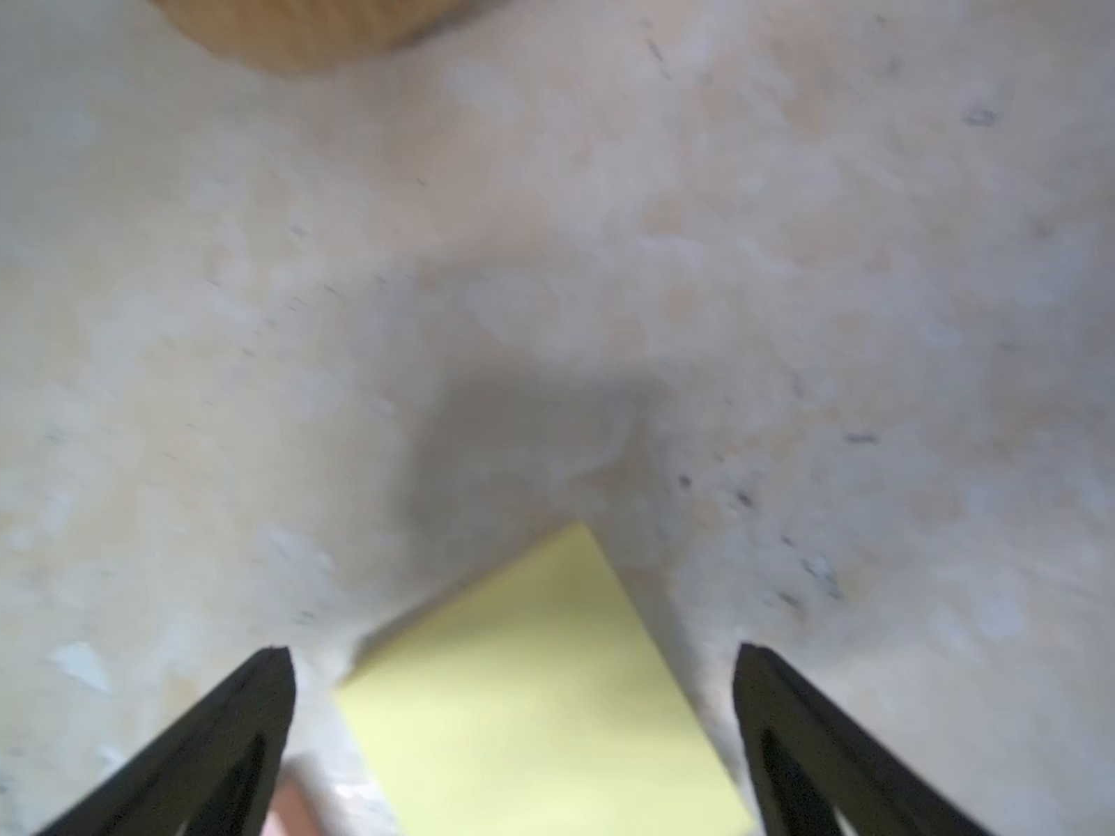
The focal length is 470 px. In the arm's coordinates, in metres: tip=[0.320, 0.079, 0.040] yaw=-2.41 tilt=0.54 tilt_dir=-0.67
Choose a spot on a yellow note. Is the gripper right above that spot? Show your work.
Yellow note: pixel (534, 709)
Spot straight below the gripper: (514, 617)
Gap right in the image ≈ 0.005 m
Gap up in the image ≈ -0.022 m
Image right, in the arm's axes = (cos(yaw), sin(yaw)) = (cos(-2.41), sin(-2.41)) = (-0.744, -0.668)
Image up, in the arm's axes = (-sin(yaw), cos(yaw)) = (0.668, -0.744)
Move = gap right × image right + gap up × image up = 0.005 × (-0.744, -0.668) + (-0.022) × (0.668, -0.744) = (-0.018, 0.013) m
New position = tip + move = (0.320, 0.079) + (-0.018, 0.013) = (0.302, 0.092) m
Distance to move = √((-0.018)² + 0.013²) = 0.022 m
Lined up (within 0.02 m)? 0.022 ≥ 0.02, so no
